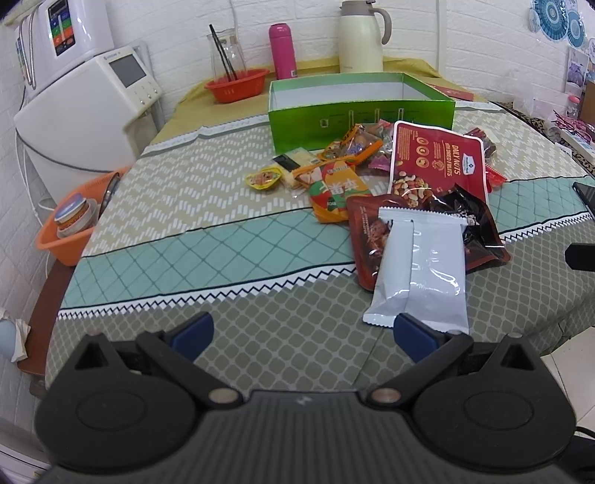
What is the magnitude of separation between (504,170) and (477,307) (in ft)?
0.83

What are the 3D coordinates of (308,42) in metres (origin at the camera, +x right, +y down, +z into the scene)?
(0.006, -0.634, 0.689)

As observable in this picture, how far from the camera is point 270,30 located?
591 mm

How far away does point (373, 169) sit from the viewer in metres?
0.34

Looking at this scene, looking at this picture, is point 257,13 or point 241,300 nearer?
point 241,300

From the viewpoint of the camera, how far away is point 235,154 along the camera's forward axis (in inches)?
16.05

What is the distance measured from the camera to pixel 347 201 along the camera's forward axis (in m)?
0.27

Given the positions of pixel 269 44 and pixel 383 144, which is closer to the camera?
pixel 383 144

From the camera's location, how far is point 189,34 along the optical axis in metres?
0.60

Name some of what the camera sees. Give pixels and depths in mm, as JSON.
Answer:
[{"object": "white appliance", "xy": [89, 119], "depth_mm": 512}, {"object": "cream jug", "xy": [361, 37], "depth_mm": 600}, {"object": "pink bottle", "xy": [283, 50], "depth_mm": 633}, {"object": "orange pack", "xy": [337, 190], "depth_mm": 284}, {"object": "red basket", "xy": [236, 86], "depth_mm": 608}, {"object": "orange basket", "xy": [73, 227], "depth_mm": 520}]

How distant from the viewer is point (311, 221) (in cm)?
27.8

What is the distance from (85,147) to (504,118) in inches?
43.01

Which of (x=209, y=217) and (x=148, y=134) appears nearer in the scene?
(x=209, y=217)

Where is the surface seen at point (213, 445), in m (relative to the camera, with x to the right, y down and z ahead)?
(-0.017, 0.037, 0.040)

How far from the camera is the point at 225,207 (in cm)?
31.2

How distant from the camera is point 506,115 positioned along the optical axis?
479mm

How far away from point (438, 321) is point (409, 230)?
0.07m

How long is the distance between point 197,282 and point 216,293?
0.03 metres
